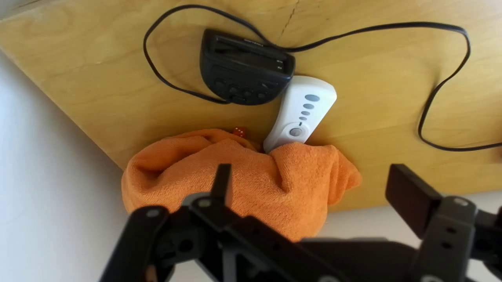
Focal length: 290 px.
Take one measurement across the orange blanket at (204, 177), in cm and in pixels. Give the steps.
True size: about 30.6 cm
Endpoints: (126, 167), (342, 197)
Size in the image = sqrt((342 - 126)^2 + (197 - 167)^2) = 218 px
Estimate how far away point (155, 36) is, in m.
0.299
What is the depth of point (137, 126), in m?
0.390
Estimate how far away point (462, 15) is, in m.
0.289
